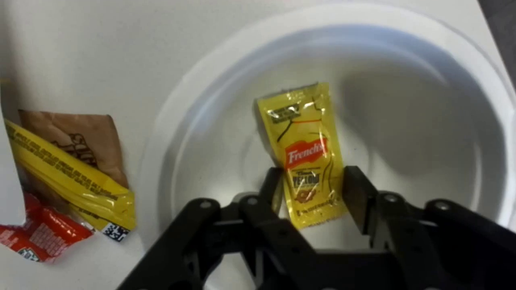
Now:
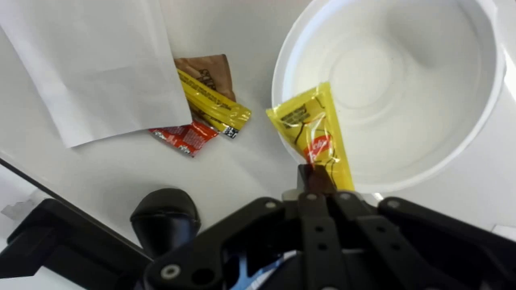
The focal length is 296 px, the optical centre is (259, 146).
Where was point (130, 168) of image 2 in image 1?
out of view
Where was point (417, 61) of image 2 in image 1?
[396, 158]
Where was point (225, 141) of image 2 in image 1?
[109, 243]
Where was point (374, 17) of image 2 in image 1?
[342, 93]
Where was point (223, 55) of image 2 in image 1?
[108, 117]
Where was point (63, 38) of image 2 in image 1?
out of view
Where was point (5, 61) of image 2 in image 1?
out of view
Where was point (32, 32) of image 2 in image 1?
out of view
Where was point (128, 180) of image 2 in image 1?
out of view
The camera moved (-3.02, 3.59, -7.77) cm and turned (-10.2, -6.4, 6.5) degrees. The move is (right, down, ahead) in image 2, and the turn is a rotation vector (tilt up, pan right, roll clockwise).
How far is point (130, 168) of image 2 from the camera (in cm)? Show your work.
Same point in image 1: out of view, so can't triangulate
Estimated depth ≈ 26.7 cm
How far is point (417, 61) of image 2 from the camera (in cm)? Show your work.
Same point in image 1: (396, 158)
Lens distortion: small
Corrected for the turn = (396, 158) rotated by (10.2, 6.4, -6.5) degrees = (438, 85)
Disparity in y = 85 - 61 = 24 px
Pixels from centre = 85 - 146 = -61 px
Depth = (focal length × move down - pixels from centre × move ahead) / disparity = (296 × 3.59 - (-61) × (-7.77)) / 24 = (1062.64 - 473.97) / 24 = 588.67 / 24 = 24.5 cm
